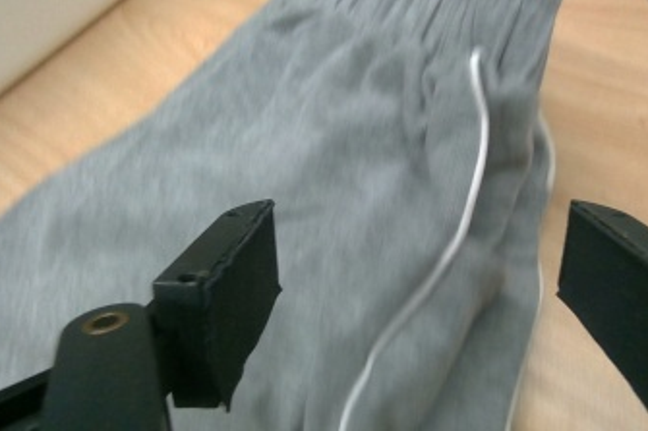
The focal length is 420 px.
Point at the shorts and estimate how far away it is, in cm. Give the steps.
Location: (294, 161)
Endpoints: (24, 199), (548, 199)
Size in pixels = 548 - 24 = 524 px
Real size: about 24.3 cm
Depth = focal length * real size / size in pixels = 420 * 24.3 / 524 = 19.5 cm
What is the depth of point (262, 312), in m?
0.088
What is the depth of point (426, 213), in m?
0.162
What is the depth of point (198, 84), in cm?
22.8
